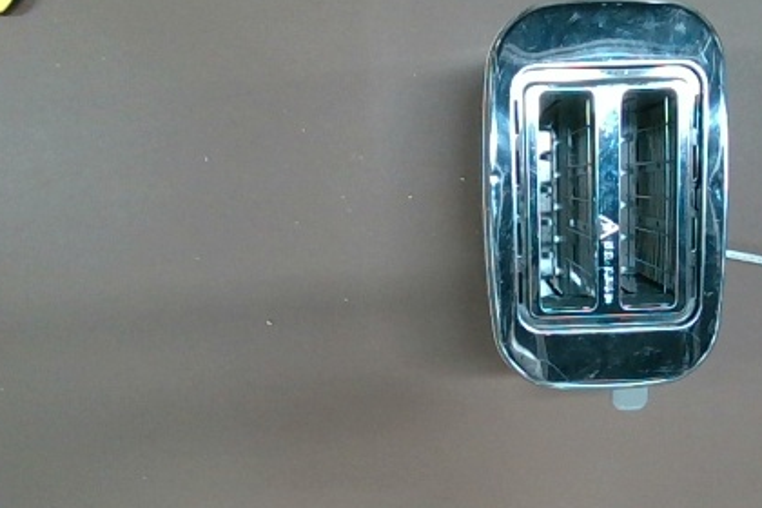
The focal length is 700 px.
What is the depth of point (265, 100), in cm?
60.7
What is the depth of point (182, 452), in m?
0.658
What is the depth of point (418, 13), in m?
0.597
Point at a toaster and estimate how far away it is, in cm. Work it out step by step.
Position in the image: (608, 213)
Opposite edges: (603, 0), (607, 385)
Size in pixels = sqrt((607 - 603)**2 + (385 - 0)**2) = 385 px
True size ~ 24.5 cm
Depth = focal length * true size / size in pixels = 700 * 24.5 / 385 = 44.5 cm
